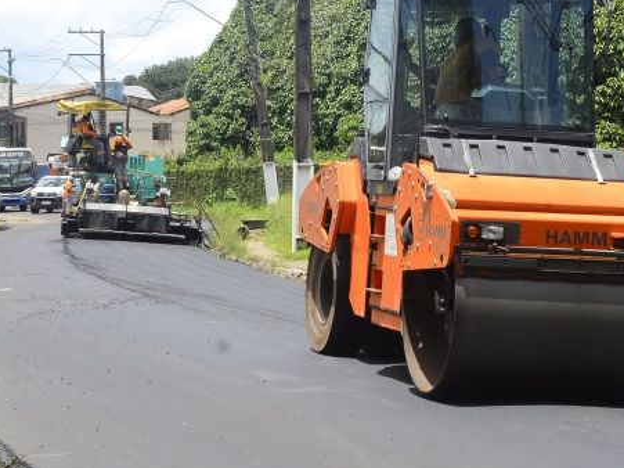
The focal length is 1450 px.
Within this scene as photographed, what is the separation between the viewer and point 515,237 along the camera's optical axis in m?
9.87

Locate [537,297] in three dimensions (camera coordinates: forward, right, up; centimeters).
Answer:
(991, 154, -43)

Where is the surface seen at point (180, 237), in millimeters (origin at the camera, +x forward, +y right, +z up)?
(34516, -3106, -79)

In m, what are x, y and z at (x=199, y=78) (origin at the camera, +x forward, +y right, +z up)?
(71.21, -5.49, 7.63)

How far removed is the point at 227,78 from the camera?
68338mm

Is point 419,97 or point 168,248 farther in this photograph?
point 168,248

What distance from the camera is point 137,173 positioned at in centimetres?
3850

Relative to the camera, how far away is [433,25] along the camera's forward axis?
11.8 metres

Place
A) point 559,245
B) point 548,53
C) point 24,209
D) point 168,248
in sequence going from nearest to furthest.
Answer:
1. point 559,245
2. point 548,53
3. point 168,248
4. point 24,209

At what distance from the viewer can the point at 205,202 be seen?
189 feet

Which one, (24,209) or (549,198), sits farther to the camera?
(24,209)

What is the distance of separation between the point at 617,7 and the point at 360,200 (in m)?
31.2

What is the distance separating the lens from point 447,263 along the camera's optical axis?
9856 mm

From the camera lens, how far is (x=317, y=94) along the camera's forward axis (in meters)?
62.4

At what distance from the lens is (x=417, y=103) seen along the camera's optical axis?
11.8m

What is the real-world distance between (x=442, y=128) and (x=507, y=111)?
1.80ft

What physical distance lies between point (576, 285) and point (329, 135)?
50979 millimetres

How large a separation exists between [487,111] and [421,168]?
2.83ft

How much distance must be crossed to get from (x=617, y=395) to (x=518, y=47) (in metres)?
2.96

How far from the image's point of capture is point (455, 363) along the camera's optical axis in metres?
10.1

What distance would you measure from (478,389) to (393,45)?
10.0 feet

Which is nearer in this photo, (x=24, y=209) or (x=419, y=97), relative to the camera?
(x=419, y=97)

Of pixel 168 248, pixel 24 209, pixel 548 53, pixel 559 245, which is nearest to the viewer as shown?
pixel 559 245
